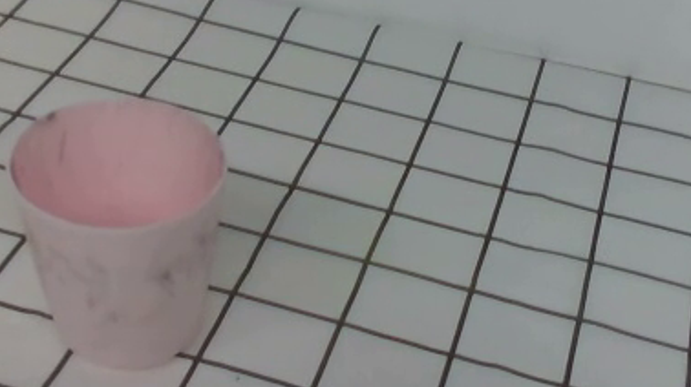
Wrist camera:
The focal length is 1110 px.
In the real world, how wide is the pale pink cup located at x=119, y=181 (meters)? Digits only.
0.07
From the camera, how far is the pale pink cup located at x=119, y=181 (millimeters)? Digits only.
427
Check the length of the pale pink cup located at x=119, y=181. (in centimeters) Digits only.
10
